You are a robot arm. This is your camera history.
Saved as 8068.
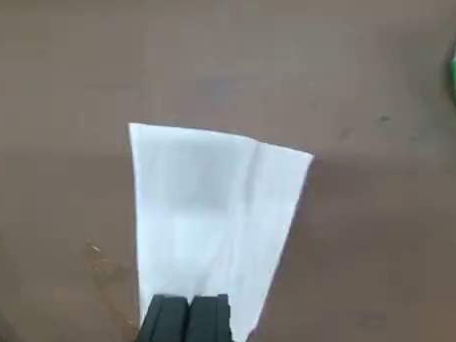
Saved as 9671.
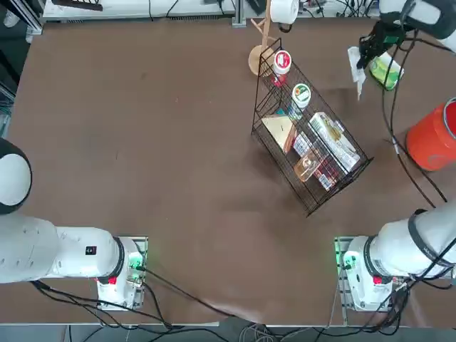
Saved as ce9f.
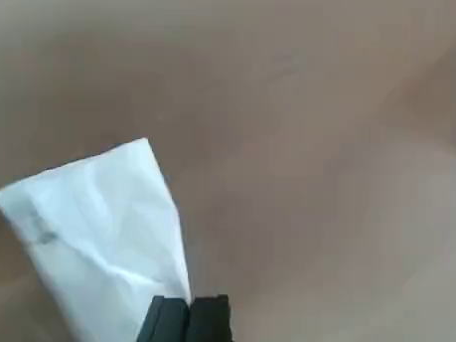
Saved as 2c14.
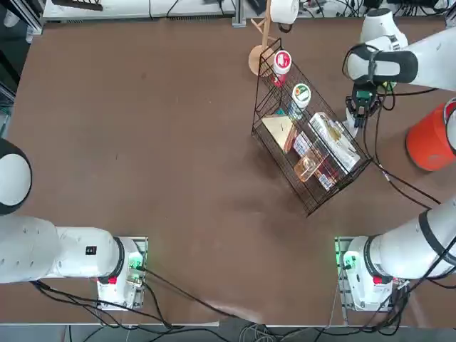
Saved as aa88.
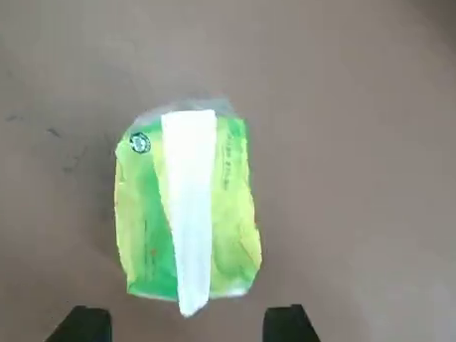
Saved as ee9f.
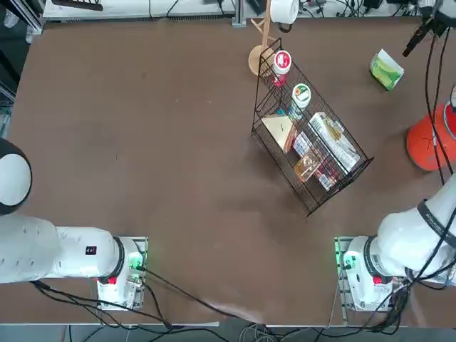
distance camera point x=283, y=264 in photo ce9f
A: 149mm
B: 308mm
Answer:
B
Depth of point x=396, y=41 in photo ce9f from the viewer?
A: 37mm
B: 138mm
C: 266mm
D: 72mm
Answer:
C
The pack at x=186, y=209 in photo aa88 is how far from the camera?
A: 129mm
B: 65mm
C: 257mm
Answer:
C
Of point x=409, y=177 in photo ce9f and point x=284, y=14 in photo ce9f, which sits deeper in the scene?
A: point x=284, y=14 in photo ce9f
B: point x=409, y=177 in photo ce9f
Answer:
B
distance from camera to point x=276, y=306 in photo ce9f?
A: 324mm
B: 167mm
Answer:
A
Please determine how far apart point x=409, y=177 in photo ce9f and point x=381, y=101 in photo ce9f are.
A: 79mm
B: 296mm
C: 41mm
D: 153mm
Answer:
A
